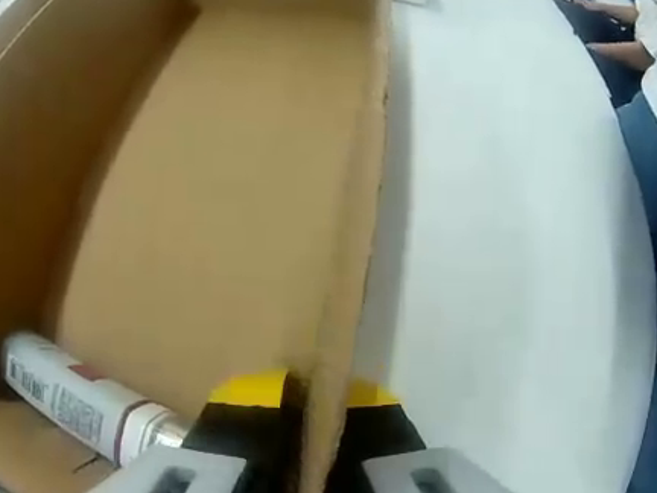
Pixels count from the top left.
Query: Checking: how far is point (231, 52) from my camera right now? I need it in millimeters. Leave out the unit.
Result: 175
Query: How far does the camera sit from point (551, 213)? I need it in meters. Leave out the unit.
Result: 0.160
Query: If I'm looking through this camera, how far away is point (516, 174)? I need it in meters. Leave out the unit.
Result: 0.166
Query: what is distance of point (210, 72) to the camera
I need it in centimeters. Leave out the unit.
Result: 17.0
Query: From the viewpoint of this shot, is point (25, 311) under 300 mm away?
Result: yes
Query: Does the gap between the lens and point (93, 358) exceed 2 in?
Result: yes
